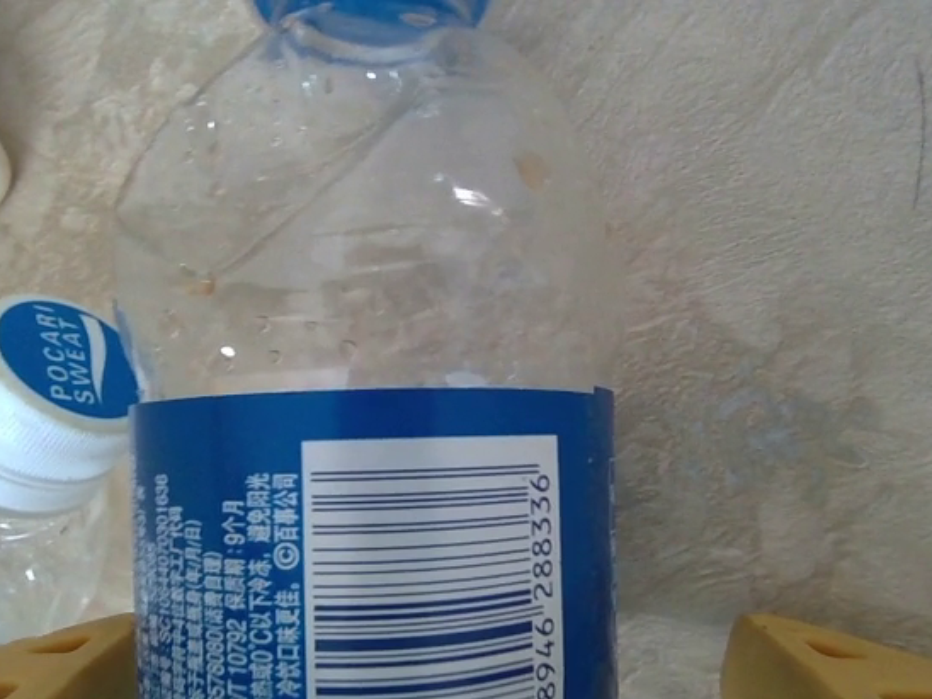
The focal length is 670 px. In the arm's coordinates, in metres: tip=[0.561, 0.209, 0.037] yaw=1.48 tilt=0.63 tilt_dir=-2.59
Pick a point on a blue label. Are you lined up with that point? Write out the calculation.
Blue label: pixel (368, 563)
Going straight down, the gripper lands at: (444, 645)
Error right in the image ~ 0.011 m (measured parallel to the ground, though from here the point appears left of the landing spot)
Error up in the image ~ 0.020 m
Image right, in the arm's axes = (cos(yaw), sin(yaw)) = (cos(1.48), sin(1.48)) = (0.091, 0.996)
Image up, in the arm's axes = (-sin(yaw), cos(yaw)) = (-0.996, 0.091)
Move = error right * image right + error up * image up = 0.011 * (0.091, 0.996) + 0.020 * (-0.996, 0.091) = (-0.019, 0.013) m
Target = tip + move = (0.561, 0.209) + (-0.019, 0.013) = (0.542, 0.222) m
Length of the move = sqrt((-0.019)**2 + 0.013**2) = 0.023 m
Lined up (within 0.02 m)? 0.023 >= 0.02, so no
